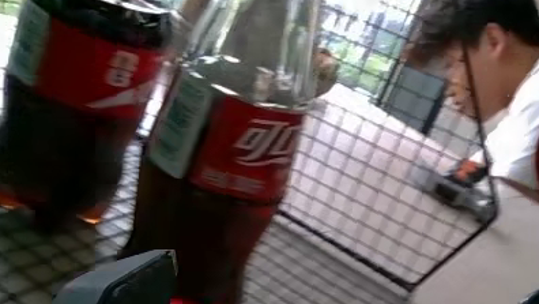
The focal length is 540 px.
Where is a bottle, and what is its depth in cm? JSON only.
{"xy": [221, 146], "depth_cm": 18.3}
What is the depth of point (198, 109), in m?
0.183
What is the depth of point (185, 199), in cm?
19.3
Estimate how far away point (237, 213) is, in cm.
19.5
